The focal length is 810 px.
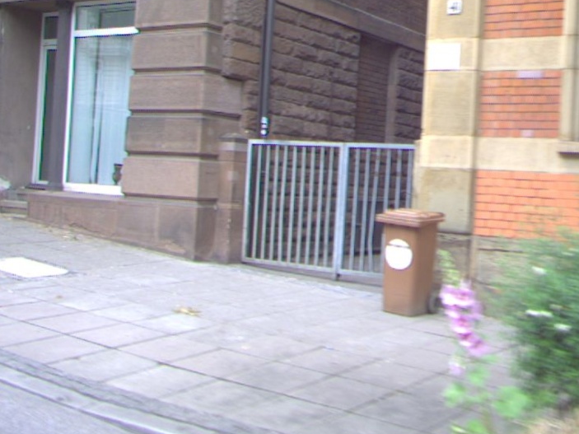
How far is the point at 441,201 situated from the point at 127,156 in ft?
17.5

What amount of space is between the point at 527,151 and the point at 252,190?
3.84 metres

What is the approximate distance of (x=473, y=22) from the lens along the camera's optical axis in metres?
7.58

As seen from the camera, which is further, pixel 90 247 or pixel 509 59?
pixel 90 247

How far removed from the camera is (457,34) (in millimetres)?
7677

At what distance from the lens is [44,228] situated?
37.4 ft

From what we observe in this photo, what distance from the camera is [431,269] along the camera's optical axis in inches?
293

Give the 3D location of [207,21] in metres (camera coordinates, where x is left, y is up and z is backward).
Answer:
(0.91, 2.19, -9.79)

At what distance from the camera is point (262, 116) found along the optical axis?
10296 millimetres

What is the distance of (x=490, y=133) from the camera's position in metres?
7.56

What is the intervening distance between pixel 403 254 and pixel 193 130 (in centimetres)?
353

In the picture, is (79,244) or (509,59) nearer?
(509,59)

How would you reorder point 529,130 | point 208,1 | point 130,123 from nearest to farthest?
point 529,130, point 208,1, point 130,123

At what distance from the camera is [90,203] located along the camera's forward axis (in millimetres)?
10985

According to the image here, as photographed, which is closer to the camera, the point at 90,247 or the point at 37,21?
the point at 90,247

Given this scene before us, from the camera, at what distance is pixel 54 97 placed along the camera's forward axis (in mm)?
13719

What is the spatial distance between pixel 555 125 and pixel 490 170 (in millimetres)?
786

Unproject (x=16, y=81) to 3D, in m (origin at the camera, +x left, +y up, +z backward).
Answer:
(3.75, 1.87, -12.68)

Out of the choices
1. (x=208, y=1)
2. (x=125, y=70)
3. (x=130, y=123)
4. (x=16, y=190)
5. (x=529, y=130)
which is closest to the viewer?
(x=529, y=130)

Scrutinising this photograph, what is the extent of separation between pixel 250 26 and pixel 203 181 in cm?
191

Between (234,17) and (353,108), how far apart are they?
248 cm

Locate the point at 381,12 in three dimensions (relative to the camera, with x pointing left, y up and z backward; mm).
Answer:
(-1376, 2957, -12119)

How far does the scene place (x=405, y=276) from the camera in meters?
7.32
